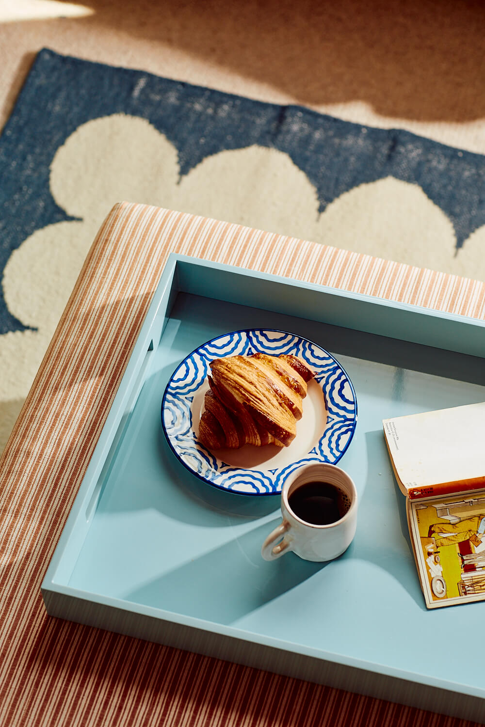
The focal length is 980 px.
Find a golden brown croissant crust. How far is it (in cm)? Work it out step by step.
Location: (253, 401)
Endpoints: (199, 434), (307, 368)
Apparent size = √((307 − 199)² + (434 − 368)²) = 127 px
Physical size ≈ 13.8 cm
Depth = focal length × physical size ÷ apparent size = 980 × 13.8 ÷ 127 = 106.5 cm
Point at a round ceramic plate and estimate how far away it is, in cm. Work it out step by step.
Location: (267, 459)
Endpoints: (163, 424), (356, 405)
Apparent size = √((356 − 163)² + (424 − 405)²) = 194 px
Physical size ≈ 21.5 cm
Depth = focal length × physical size ÷ apparent size = 980 × 21.5 ÷ 194 = 108.6 cm
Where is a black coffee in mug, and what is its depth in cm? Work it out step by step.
Location: (318, 503)
Endpoints: (288, 500), (349, 505)
Apparent size = √((349 − 288)² + (505 − 500)²) = 61 px
Physical size ≈ 6.2 cm
Depth = focal length × physical size ÷ apparent size = 980 × 6.2 ÷ 61 = 99.6 cm
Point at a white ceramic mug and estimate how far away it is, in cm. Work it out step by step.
Location: (310, 531)
Endpoints: (273, 560), (342, 469)
Apparent size = √((342 − 273)² + (560 − 469)²) = 114 px
Physical size ≈ 11.2 cm
Depth = focal length × physical size ÷ apparent size = 980 × 11.2 ÷ 114 = 96.3 cm
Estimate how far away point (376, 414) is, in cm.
111.5
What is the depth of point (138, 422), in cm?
109.7
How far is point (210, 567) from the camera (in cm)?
100.5
